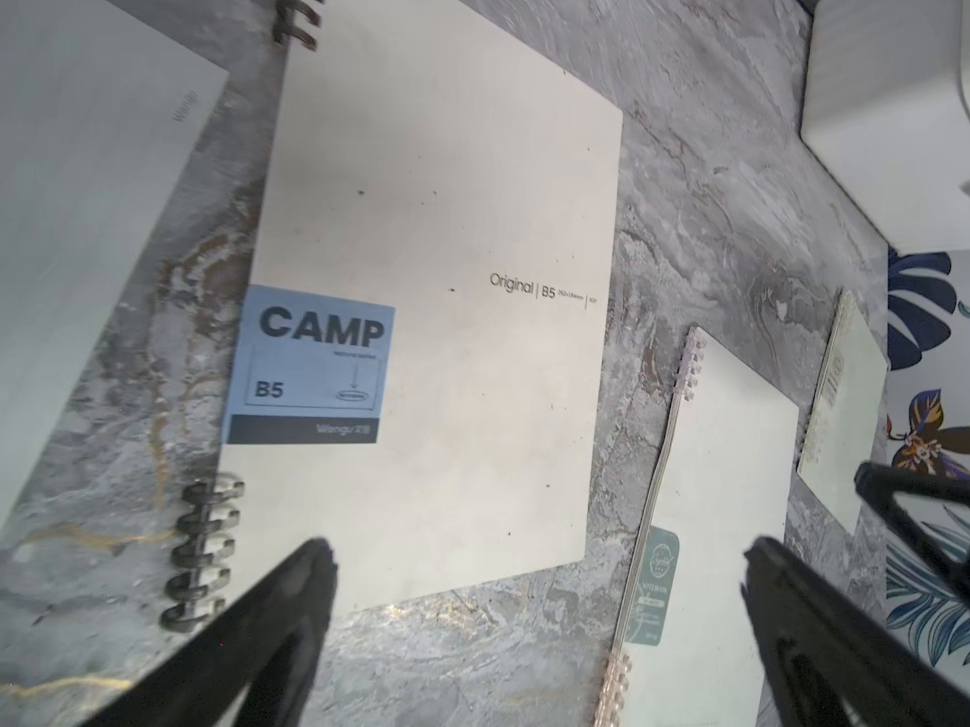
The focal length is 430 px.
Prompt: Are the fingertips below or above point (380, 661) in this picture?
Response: The fingertips appear above point (380, 661) in the picture.

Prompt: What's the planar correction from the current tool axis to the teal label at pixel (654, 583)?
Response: 7.5 centimeters right and 19.7 centimeters down.

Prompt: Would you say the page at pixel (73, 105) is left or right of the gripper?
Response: Looks like left.

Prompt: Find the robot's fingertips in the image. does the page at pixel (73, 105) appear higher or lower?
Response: The page at pixel (73, 105) is higher in the image.

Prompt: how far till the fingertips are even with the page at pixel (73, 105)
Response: The page at pixel (73, 105): 9.2 centimeters.

